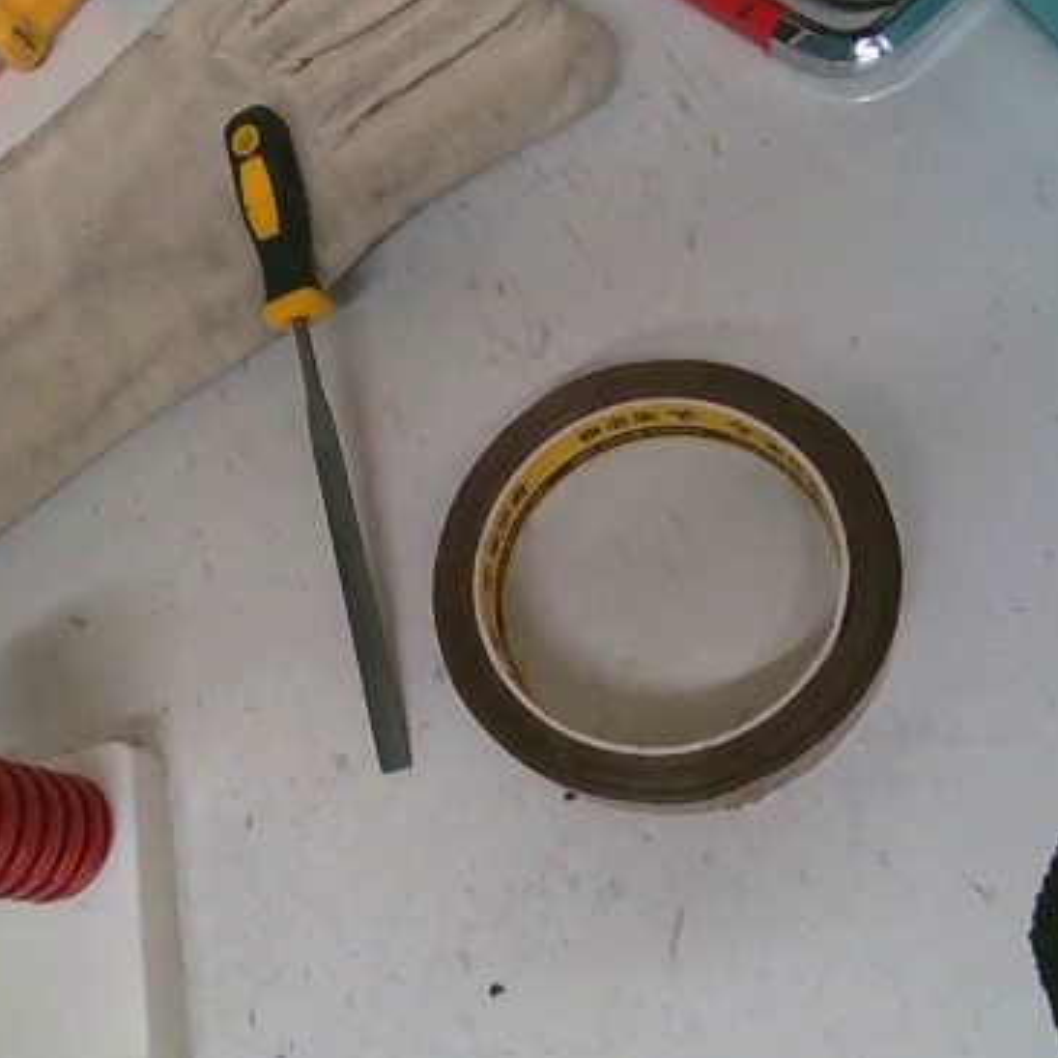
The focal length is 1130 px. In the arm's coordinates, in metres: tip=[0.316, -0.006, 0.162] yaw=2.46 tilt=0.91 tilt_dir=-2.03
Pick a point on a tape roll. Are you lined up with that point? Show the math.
Tape roll: pixel (621, 407)
Going straight down, the gripper lands at: (694, 967)
Error right in the image ≈ -0.005 m
Error up in the image ≈ 0.119 m
Image right, in the arm's axes = (cos(yaw), sin(yaw)) = (cos(2.46), sin(2.46)) = (-0.777, 0.630)
Image up, in the arm's axes = (-sin(yaw), cos(yaw)) = (-0.630, -0.777)
Move = error right × image right + error up × image up = -0.005 × (-0.777, 0.630) + 0.119 × (-0.630, -0.777) = (-0.071, -0.096) m
New position = tip + move = (0.316, -0.006) + (-0.071, -0.096) = (0.245, -0.102) m
Length of the move = √((-0.071)² + (-0.096)²) = 0.119 m
Lined up (within 0.02 m)? 0.119 ≥ 0.02, so no
